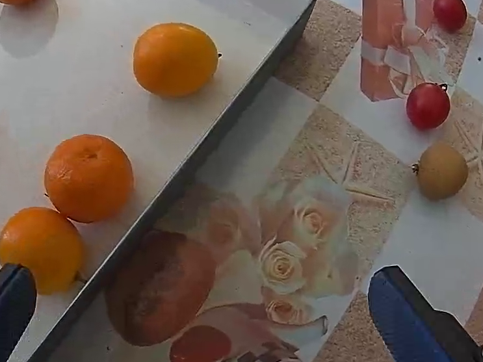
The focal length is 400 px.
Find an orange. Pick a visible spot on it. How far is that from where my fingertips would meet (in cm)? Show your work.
Where the fingertips would meet: pixel (203, 262), depth ≈ 12.9 cm
Orange: pixel (89, 178), depth ≈ 14.5 cm
Ahead = object depth - fingertip depth = 14.5 - 12.9 = 1.6 cm
Right of the fingertips ≈ -4.2 cm
Down from the fingertips ≈ -2.7 cm
Total distance = √(ahead² + right² + down²) = √(1.6² + (-4.2)² + (-2.7)²) = 5.2 cm
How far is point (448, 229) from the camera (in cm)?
16.7
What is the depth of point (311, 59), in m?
0.198
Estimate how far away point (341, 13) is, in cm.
20.8
